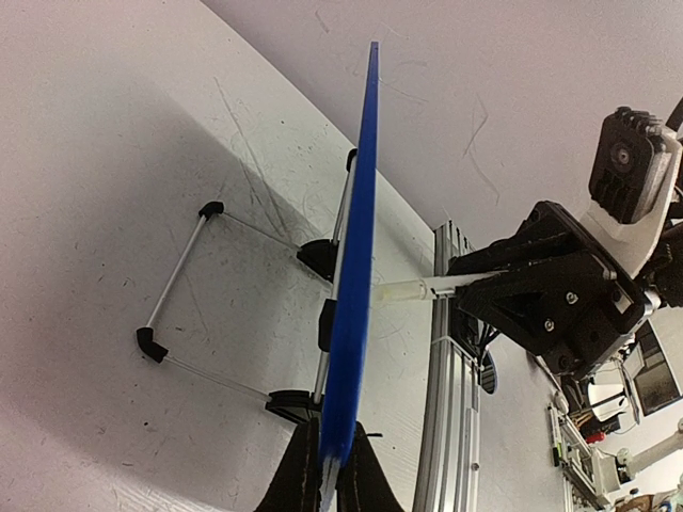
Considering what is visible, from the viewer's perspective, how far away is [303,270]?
1.194ft

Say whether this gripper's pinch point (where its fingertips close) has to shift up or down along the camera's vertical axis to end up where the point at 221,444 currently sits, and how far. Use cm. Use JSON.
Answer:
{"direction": "down", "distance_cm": 7.9}

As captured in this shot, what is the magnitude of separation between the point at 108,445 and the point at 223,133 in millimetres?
329

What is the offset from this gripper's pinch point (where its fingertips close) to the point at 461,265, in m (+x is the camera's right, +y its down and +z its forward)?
(0.062, -0.044, 0.073)

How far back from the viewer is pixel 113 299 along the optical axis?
21.2 cm

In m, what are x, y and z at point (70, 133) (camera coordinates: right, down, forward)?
(-0.218, -0.096, 0.238)

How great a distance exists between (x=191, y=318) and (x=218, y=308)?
26 millimetres

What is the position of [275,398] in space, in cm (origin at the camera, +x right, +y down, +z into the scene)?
(-4.3, 11.4, 26.0)

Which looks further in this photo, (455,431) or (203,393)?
(455,431)

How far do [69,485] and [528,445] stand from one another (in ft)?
2.20

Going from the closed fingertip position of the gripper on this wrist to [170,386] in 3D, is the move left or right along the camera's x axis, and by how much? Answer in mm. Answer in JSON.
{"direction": "left", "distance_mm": 106}

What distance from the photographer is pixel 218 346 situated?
0.828 feet

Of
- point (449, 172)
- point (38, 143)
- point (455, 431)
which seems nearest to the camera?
point (38, 143)

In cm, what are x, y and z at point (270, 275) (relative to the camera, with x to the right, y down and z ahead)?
(-5.6, 2.4, 32.7)

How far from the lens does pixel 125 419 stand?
177 millimetres

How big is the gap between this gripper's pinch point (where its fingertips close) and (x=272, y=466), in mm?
175

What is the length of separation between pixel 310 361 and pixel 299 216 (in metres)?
0.17

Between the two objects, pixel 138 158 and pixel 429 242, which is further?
pixel 429 242

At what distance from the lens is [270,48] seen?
57.5 centimetres

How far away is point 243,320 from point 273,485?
0.747 ft

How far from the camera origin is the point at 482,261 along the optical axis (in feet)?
0.54

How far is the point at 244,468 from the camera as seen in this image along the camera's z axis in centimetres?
21.3

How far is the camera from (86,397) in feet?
0.55

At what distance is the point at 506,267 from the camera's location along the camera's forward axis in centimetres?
16.8

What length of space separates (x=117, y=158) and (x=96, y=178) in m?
0.03

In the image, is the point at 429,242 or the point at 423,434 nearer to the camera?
the point at 423,434

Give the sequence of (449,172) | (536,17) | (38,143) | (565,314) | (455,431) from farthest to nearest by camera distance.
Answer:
(449,172), (536,17), (455,431), (38,143), (565,314)
